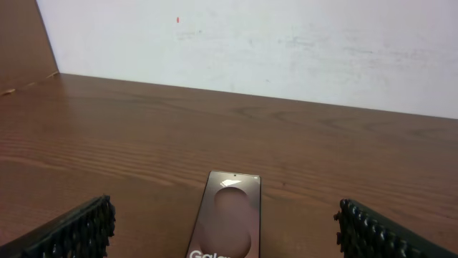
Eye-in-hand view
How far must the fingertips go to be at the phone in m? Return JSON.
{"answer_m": 0.194}
